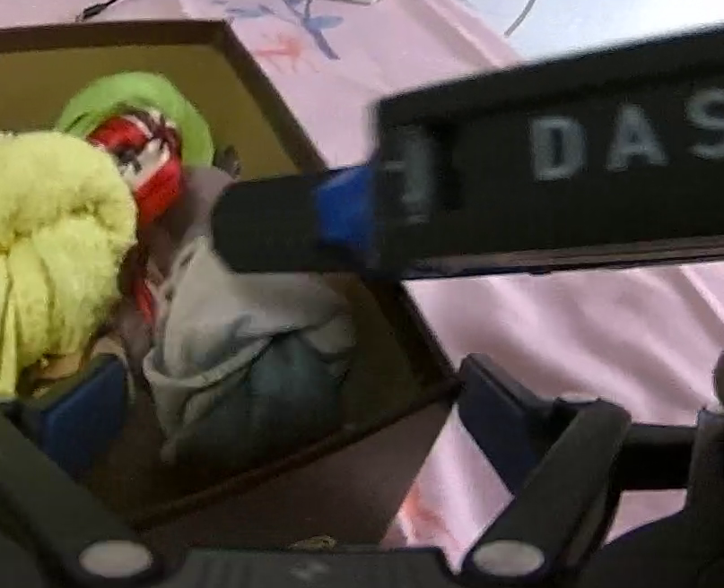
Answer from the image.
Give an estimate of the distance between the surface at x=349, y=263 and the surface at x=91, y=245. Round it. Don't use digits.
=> eight centimetres
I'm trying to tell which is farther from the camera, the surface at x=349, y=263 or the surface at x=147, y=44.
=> the surface at x=147, y=44
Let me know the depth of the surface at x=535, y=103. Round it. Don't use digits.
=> six centimetres
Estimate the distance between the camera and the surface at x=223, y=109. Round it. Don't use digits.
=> twenty-six centimetres
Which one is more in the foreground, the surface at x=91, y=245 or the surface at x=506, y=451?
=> the surface at x=506, y=451
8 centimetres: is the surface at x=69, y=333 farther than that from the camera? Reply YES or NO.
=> YES
